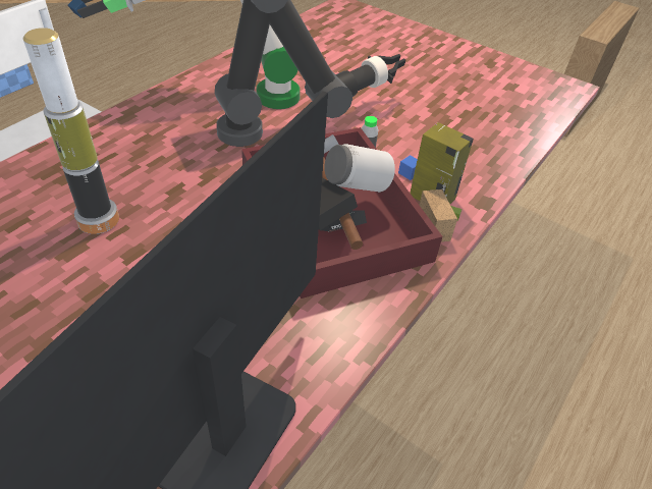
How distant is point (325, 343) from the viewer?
1010mm

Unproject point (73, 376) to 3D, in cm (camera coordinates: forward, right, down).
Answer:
(47.6, -21.5, 11.3)

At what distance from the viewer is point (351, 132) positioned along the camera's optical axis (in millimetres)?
1352

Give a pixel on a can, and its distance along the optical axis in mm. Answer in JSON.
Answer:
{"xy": [72, 139], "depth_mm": 1009}

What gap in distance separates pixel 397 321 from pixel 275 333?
23.1 centimetres

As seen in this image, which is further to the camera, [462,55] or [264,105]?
[462,55]

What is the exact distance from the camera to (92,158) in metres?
1.063

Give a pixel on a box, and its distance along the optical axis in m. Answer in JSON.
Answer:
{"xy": [441, 161], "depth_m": 1.198}

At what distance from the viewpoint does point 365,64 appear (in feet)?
4.812

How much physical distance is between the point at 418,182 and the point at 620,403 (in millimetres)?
1241

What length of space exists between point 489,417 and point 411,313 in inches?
38.52

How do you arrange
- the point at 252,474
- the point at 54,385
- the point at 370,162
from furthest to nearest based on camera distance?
the point at 370,162 > the point at 252,474 > the point at 54,385

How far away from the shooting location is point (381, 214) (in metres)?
1.258

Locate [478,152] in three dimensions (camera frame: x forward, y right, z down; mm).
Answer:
(1454, 397, -240)

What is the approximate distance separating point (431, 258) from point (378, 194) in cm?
23.3

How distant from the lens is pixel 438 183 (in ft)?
4.061

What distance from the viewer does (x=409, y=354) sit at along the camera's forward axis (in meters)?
2.011

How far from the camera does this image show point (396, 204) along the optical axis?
1246mm

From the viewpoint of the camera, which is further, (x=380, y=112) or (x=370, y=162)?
(x=380, y=112)

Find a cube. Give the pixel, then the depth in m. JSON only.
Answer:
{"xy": [408, 167], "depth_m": 1.337}

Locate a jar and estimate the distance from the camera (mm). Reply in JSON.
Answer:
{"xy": [360, 167], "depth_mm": 1132}
